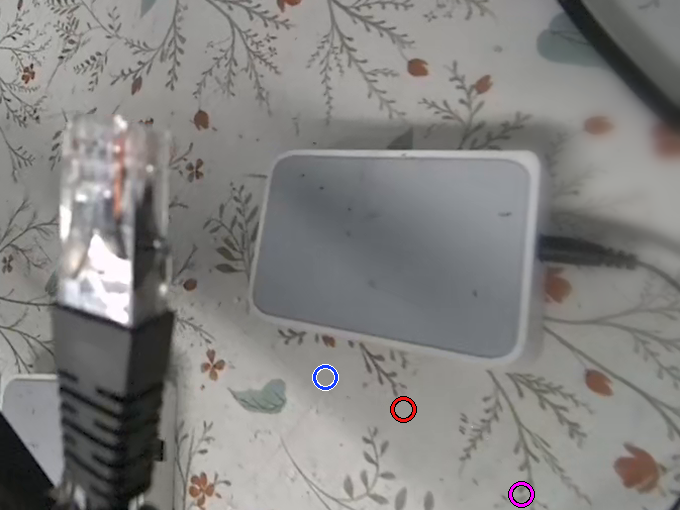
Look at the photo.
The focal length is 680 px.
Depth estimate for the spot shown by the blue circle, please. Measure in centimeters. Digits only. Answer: 30.3
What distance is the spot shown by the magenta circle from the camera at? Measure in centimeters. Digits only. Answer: 26.9
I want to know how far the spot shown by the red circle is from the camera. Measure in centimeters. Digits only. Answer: 28.9
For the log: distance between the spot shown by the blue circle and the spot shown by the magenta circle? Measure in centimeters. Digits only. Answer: 7.6
